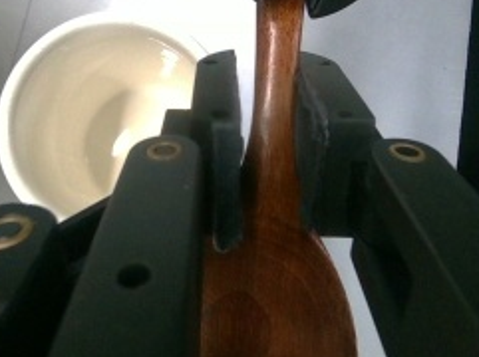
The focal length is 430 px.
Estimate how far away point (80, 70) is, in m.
0.137
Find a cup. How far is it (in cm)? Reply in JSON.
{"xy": [100, 112], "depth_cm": 18.4}
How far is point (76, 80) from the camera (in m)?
0.133
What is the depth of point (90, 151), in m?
0.181
